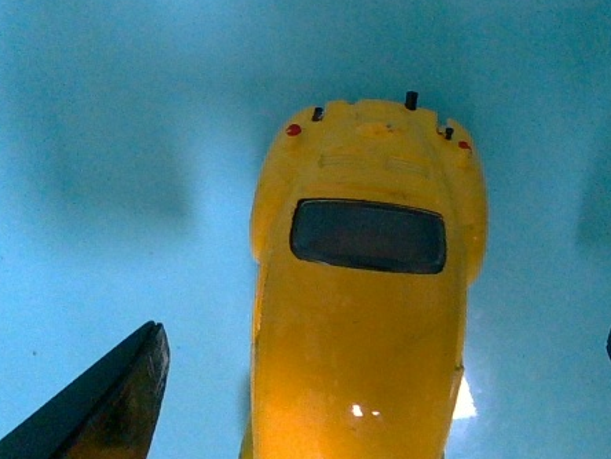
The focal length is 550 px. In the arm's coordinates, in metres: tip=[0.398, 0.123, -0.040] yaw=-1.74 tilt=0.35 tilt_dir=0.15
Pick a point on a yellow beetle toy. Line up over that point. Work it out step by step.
Yellow beetle toy: pixel (359, 325)
Spot straight below the gripper: (379, 326)
Gap right in the image ≈ -0.003 m
Gap up in the image ≈ 0.008 m
Image right, in the arm's axes = (cos(yaw), sin(yaw)) = (cos(-1.74), sin(-1.74)) = (-0.168, -0.986)
Image up, in the arm's axes = (-sin(yaw), cos(yaw)) = (0.986, -0.168)
Move = gap right * image right + gap up * image up = -0.003 * (-0.168, -0.986) + 0.008 * (0.986, -0.168) = (0.008, 0.002) m
New position = tip + move = (0.398, 0.123) + (0.008, 0.002) = (0.406, 0.125) m
Length of the move = sqrt(0.008^2 + 0.002^2) = 0.008 m
Lined up already (within 0.02 m)? 0.008 < 0.02, so yes
